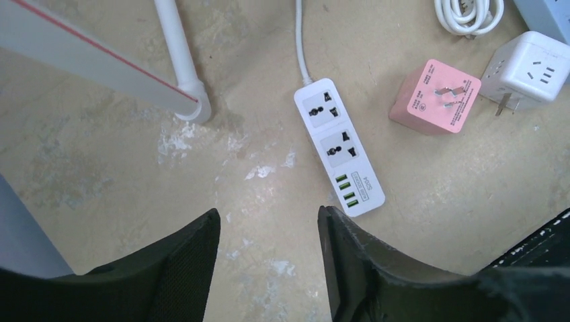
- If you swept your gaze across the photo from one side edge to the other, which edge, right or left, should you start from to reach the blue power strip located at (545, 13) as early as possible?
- right
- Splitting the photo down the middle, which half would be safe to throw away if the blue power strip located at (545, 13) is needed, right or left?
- left
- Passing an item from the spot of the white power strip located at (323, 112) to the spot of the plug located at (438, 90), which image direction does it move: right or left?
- right
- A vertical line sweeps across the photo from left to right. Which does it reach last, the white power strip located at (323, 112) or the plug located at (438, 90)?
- the plug
